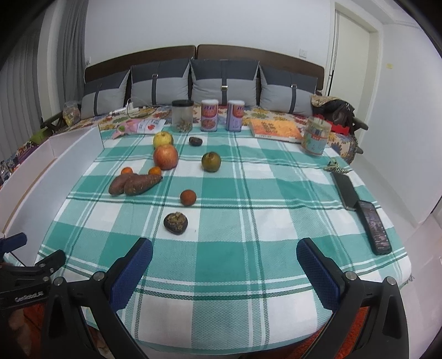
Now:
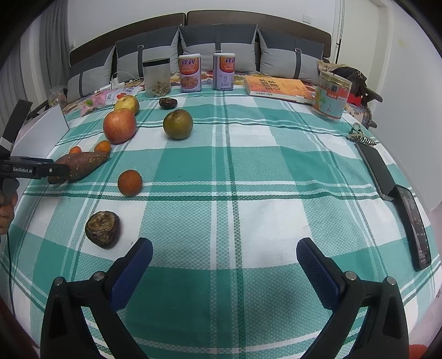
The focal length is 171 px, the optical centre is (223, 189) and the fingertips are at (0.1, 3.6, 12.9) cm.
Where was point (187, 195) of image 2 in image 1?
[224, 206]
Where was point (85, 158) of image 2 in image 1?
[146, 180]
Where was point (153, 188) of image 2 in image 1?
[202, 201]
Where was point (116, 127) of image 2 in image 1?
[167, 158]
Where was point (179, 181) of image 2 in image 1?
[218, 198]
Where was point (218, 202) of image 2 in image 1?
[242, 209]
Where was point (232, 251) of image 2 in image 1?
[253, 232]
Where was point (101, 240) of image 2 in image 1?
[178, 228]
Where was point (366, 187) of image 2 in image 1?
[333, 202]
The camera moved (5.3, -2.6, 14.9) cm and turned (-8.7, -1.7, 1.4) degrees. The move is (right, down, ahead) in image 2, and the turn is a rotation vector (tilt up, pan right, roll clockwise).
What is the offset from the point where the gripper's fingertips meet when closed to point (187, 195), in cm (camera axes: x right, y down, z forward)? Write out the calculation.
Match in image 1: (224, 206)
Lens distortion: small
With the camera's turn undone = (224, 206) rotated by (8.7, 1.7, -1.4) degrees = (229, 180)
Parallax in x = 229 − 187 = 42 px
Pixels from centre = 229 − 223 = 6 px
Depth = (focal length × move right − pixels from centre × move ahead) ÷ parallax = (171 × 5.3 − 6 × 14.9) ÷ 42 = (906.3 − 89.4) ÷ 42 = 816.9 ÷ 42 = 19.4 cm
Right of the camera = (x − centre x) × depth ÷ focal length = (187 − 223) × 19.4 ÷ 171 = -4.1 cm
Down from the camera = (y − centre y) × depth ÷ focal length = (195 − 189) × 19.4 ÷ 171 = 0.7 cm
Offset = (right, down, depth) − fingertips = (-4.1, 0.7, 19.4) − (0.1, 3.6, 12.9) = (-4.2, -2.9, 6.5) cm
Would the fingertips close on that exact spot? no
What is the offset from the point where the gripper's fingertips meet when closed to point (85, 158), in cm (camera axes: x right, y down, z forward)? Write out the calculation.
Match in image 1: (146, 180)
Lens distortion: too large to triangulate
Depth ≈ 19.2 cm
Right of the camera ≈ -21.0 cm
Down from the camera ≈ -4.7 cm
Offset = (right, down, depth) − fingertips = (-21.0, -4.7, 19.2) − (0.1, 3.6, 12.9) = (-21.1, -8.3, 6.3) cm
Would the fingertips close on that exact spot? no
